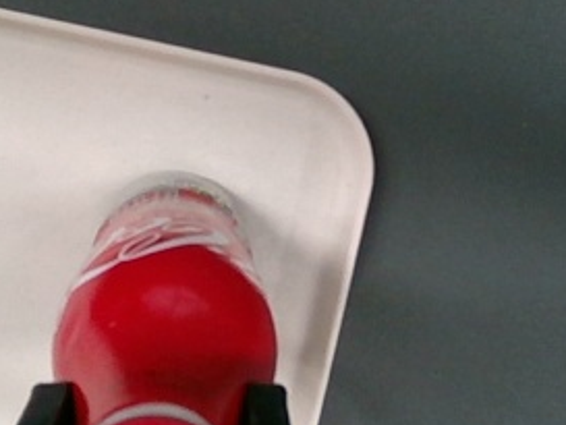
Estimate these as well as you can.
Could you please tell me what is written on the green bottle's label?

The bottle is actually red rather than green, and it has white script on it.

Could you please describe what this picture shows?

A gripper with black fingertips is at a red bottle with white script on it, above a pale tray with rounded corners on a dark grey surface.

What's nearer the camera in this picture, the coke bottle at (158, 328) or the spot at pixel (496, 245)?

The coke bottle at (158, 328).

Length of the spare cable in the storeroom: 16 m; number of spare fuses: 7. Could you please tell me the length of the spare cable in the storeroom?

The spare cable in the storeroom is 16 m long.

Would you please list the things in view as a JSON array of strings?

["red bottle with white script", "pale tray", "dark grey surface", "black gripper fingertips"]

